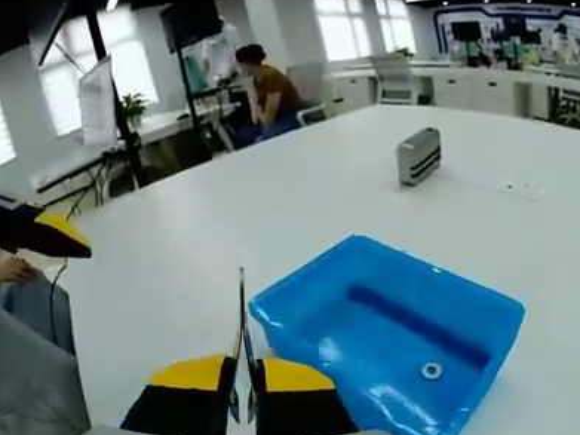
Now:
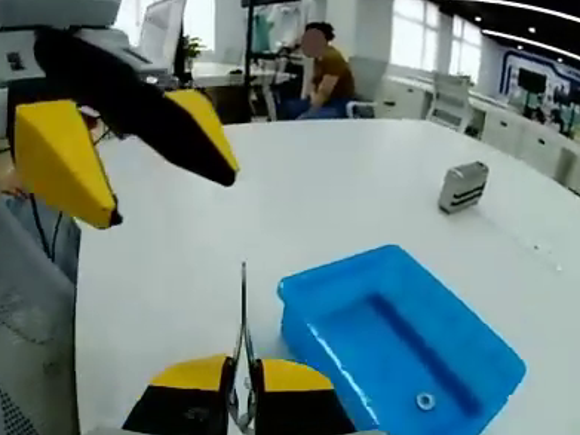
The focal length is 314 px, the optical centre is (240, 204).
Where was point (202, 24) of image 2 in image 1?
[140, 79]
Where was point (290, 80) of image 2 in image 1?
[236, 109]
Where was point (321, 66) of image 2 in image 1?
[261, 86]
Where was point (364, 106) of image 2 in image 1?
[313, 111]
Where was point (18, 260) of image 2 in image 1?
[16, 347]
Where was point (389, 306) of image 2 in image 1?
[371, 293]
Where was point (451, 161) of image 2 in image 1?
[404, 135]
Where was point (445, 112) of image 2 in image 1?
[393, 90]
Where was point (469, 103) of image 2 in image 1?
[412, 73]
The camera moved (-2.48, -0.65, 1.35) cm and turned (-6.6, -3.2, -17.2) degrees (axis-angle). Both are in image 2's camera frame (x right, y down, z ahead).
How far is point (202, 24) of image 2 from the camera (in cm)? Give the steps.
Match in image 1: (140, 79)
Lens distortion: too large to triangulate
Depth ≈ 372.0 cm
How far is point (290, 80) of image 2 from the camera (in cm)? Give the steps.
Match in image 1: (236, 109)
Lens distortion: too large to triangulate
Depth ≈ 217.5 cm
